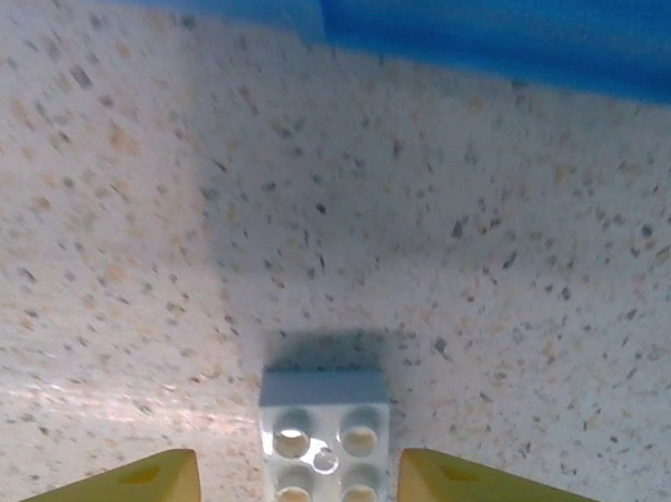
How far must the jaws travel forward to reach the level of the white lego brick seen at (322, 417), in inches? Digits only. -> 1.1
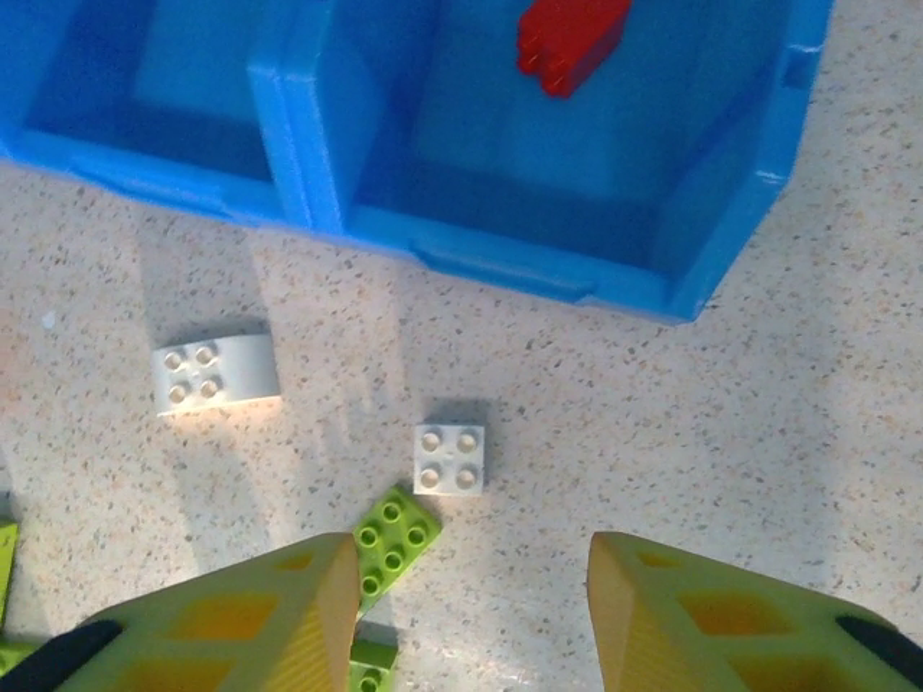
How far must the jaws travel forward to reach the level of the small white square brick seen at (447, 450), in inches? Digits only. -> 5.5
